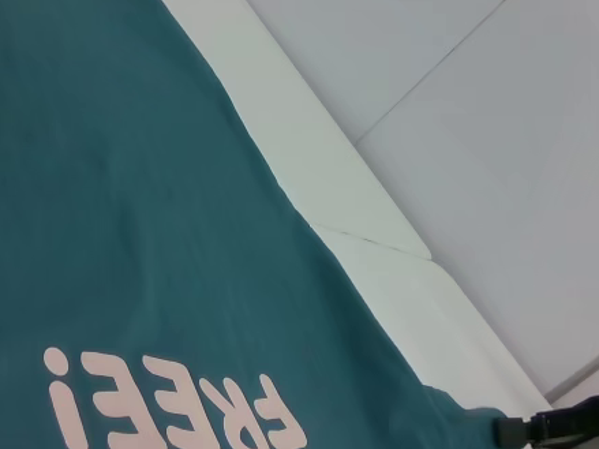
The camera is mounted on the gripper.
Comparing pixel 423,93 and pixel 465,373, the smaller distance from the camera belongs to pixel 465,373.
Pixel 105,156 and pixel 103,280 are 12.2 cm apart.
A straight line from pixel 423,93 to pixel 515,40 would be 12.0 cm long.
